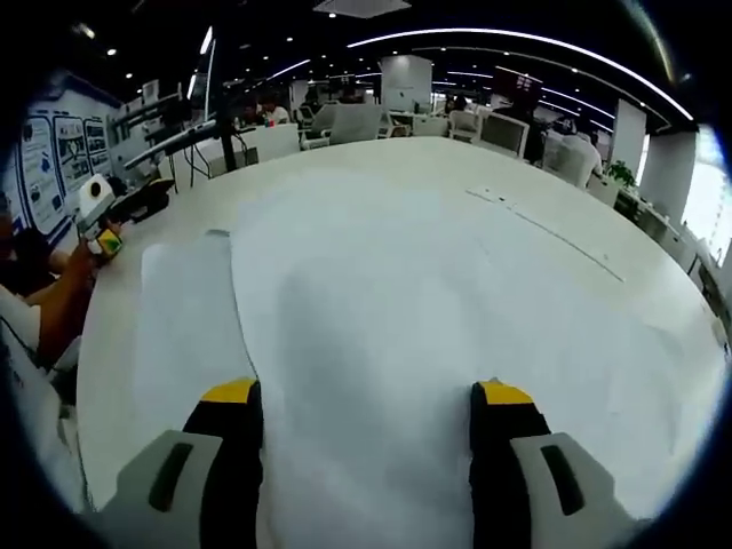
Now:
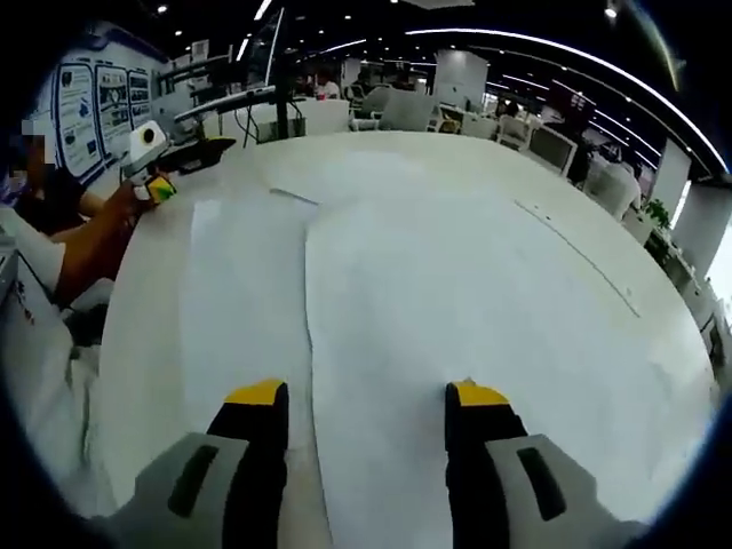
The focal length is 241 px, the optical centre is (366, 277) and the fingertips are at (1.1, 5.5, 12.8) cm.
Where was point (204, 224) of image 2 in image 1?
[152, 272]
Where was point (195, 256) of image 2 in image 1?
[146, 305]
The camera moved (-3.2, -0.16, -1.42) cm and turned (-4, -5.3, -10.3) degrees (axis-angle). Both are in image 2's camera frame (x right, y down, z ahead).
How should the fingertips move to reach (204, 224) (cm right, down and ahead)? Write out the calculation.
Match in image 1: (152, 272)
Lens distortion: too large to triangulate
Depth ≈ 22.6 cm
Right of the camera ≈ -18.6 cm
Down from the camera ≈ -6.1 cm
From the fingertips = (right, down, depth) - fingertips = (-18.6, -6.1, 22.6) - (1.1, 5.5, 12.8) = (-19.7, -11.6, 9.8) cm
Between the fingers? no
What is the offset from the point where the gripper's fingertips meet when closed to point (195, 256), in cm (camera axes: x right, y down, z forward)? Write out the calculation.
Match in image 1: (146, 305)
Lens distortion: too large to triangulate
Depth ≈ 18.7 cm
Right of the camera ≈ -16.3 cm
Down from the camera ≈ -2.0 cm
From the fingertips = (right, down, depth) - fingertips = (-16.3, -2.0, 18.7) - (1.1, 5.5, 12.8) = (-17.4, -7.5, 5.9) cm
Between the fingers? no
